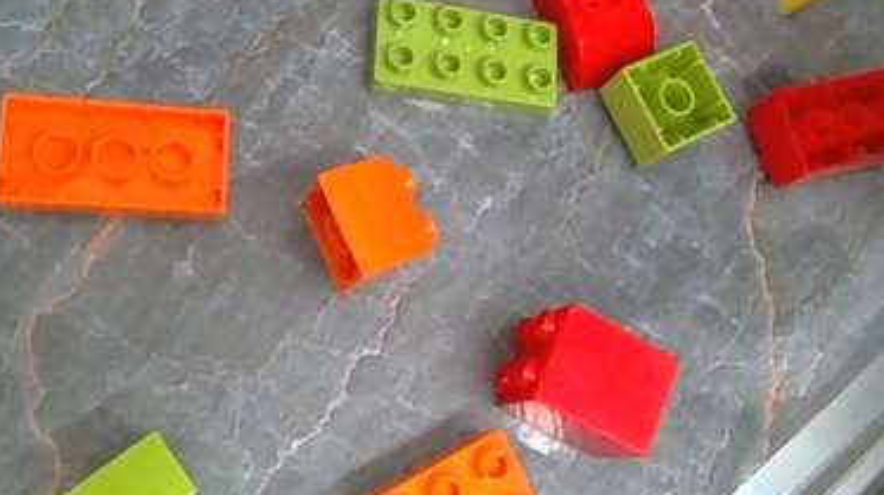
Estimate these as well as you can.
**Question:** If a finger tracing straight across the picture must touch the lime green brick seen at (434, 48) before the red lego seen at (591, 384), does it start from the right or left?
**Answer:** left

**Question:** To drag the red lego seen at (591, 384) away from the lime green brick seen at (434, 48), should I pull it leftward in the picture?
**Answer:** no

**Question:** Printing this photo line by line beginning at the top, would the lime square brick seen at (664, 100) start printing later than the red lego seen at (591, 384)?
**Answer:** no

